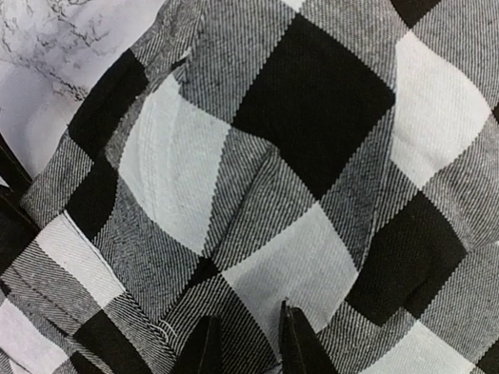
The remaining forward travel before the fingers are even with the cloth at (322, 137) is 2.6 cm.
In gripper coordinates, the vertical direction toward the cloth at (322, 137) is up.
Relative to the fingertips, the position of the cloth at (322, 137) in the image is higher.
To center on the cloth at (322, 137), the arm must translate right.
